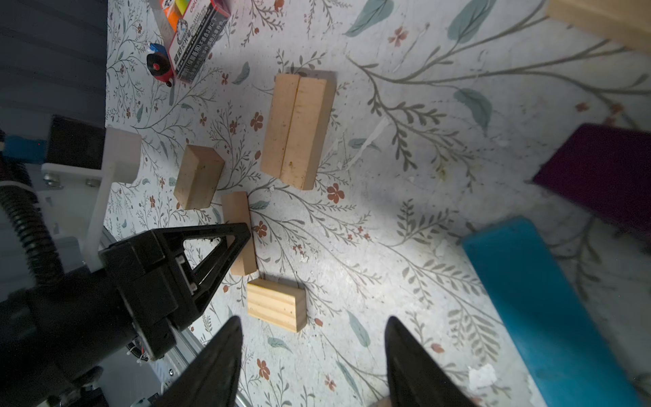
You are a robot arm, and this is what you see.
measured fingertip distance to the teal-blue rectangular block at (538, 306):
103 mm
